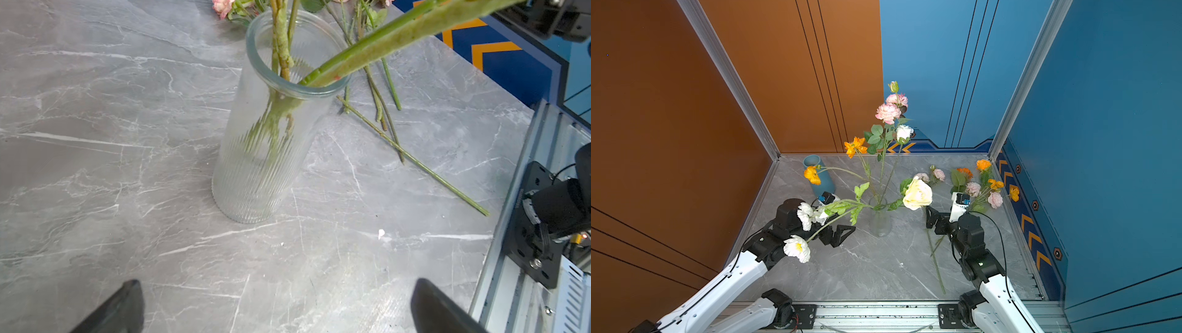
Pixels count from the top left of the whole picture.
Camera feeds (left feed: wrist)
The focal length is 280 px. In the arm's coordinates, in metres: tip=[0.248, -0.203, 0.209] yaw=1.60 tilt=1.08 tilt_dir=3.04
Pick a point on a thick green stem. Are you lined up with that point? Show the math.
Thick green stem: at (448, 12)
Where the gripper would land if it went straight down: (225, 324)
Gap right in the image ~ 0.037 m
Gap up in the image ~ 0.063 m
Image right, in the arm's axes = (cos(yaw), sin(yaw)) = (cos(1.60), sin(1.60)) = (-0.029, 1.000)
Image up, in the arm's axes = (-sin(yaw), cos(yaw)) = (-1.000, -0.029)
Move = gap right * image right + gap up * image up = 0.037 * (-0.029, 1.000) + 0.063 * (-1.000, -0.029) = (-0.064, 0.035) m
Target = tip + move = (0.248, -0.203) + (-0.064, 0.035) = (0.184, -0.168) m
Length of the move = sqrt((-0.064)**2 + 0.035**2) = 0.073 m
Lined up (within 0.02 m)? 0.073 >= 0.02, so no
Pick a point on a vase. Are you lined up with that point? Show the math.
Vase: at (261, 151)
Where the gripper would land if it went straight down: (225, 324)
Gap right in the image ~ 0.006 m
Gap up in the image ~ 0.093 m
Image right, in the arm's axes = (cos(yaw), sin(yaw)) = (cos(1.60), sin(1.60)) = (-0.029, 1.000)
Image up, in the arm's axes = (-sin(yaw), cos(yaw)) = (-1.000, -0.029)
Move = gap right * image right + gap up * image up = 0.006 * (-0.029, 1.000) + 0.093 * (-1.000, -0.029) = (-0.093, 0.003) m
Target = tip + move = (0.248, -0.203) + (-0.093, 0.003) = (0.155, -0.200) m
Length of the move = sqrt((-0.093)**2 + 0.003**2) = 0.093 m
Lined up (within 0.02 m)? 0.093 >= 0.02, so no
